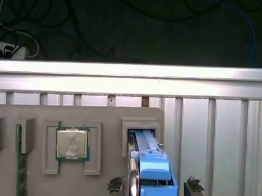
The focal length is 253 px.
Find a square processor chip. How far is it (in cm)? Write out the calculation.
Location: (72, 144)
Edge pixels: (71, 160), (73, 128)
Size in pixels = sqrt((73 - 71)**2 + (160 - 128)**2) = 32 px
Physical size ~ 3.5 cm
Depth = focal length * physical size / size in pixels = 253 * 3.5 / 32 = 27.7 cm
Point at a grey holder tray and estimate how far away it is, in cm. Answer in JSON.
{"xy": [101, 190], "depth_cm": 29.0}
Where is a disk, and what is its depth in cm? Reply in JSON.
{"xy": [151, 181], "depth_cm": 14.3}
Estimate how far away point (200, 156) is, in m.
0.301
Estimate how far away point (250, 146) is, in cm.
30.2
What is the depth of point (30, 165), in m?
0.287
